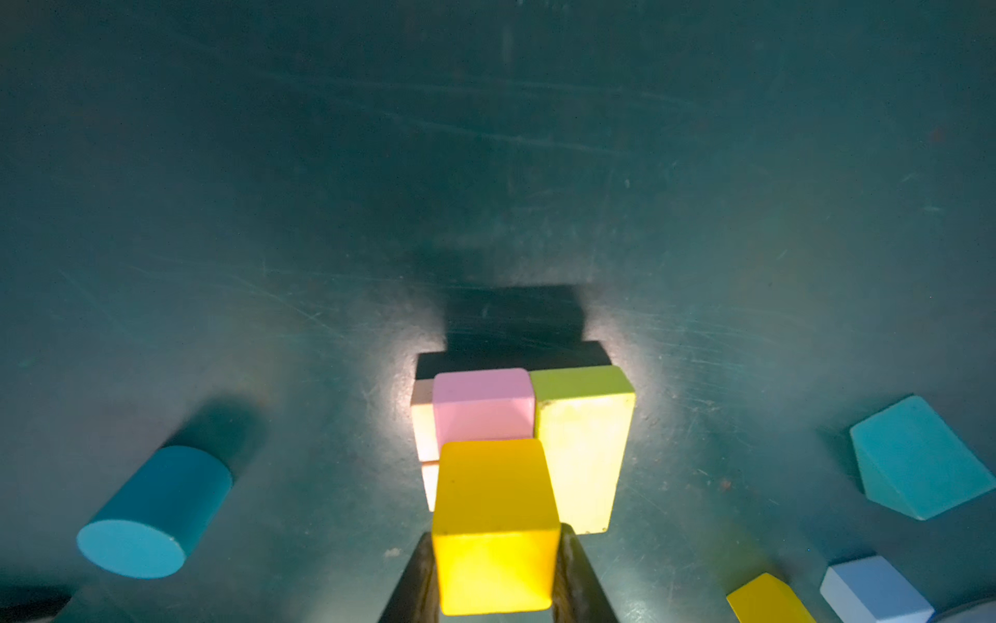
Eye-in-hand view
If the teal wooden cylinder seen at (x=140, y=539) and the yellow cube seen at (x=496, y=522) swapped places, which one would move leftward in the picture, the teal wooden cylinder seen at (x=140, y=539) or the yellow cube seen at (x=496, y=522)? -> the yellow cube
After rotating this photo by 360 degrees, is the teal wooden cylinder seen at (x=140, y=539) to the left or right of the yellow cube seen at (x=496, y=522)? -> left
